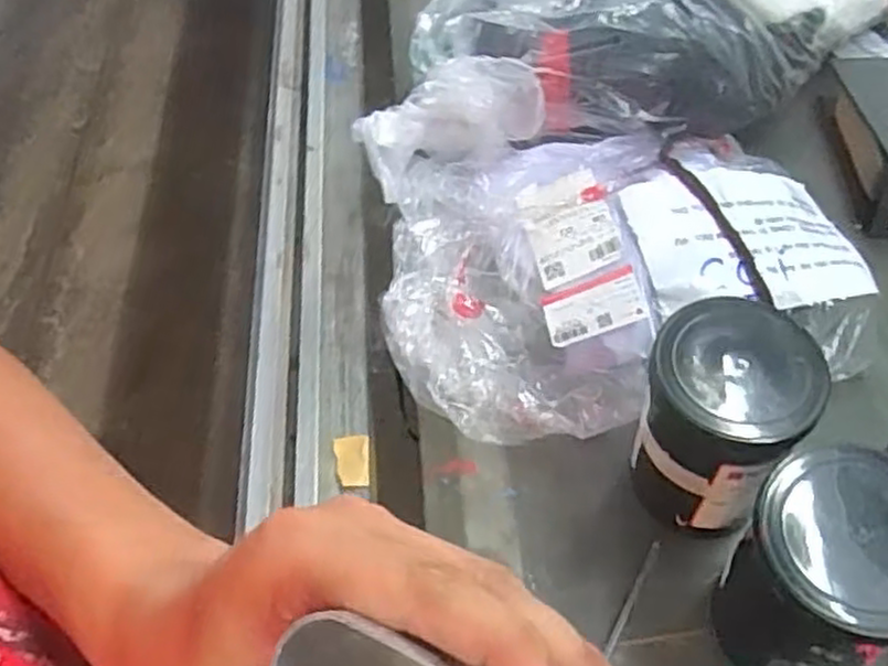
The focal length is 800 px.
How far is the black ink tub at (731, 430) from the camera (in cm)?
56.2
